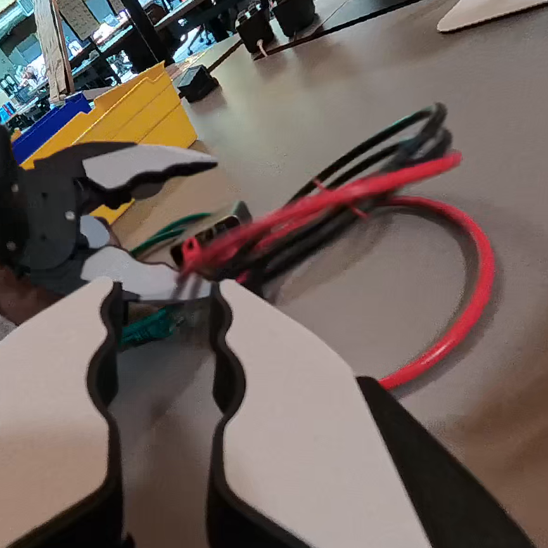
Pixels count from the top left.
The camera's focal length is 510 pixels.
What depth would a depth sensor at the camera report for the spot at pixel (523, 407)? About 19.6 cm
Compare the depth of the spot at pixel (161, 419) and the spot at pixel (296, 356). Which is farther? The spot at pixel (161, 419)
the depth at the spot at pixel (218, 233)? About 34.2 cm
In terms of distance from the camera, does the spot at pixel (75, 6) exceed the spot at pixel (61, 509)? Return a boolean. True
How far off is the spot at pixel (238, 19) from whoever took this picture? About 87.4 cm
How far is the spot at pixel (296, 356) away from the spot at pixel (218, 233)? About 24.7 cm
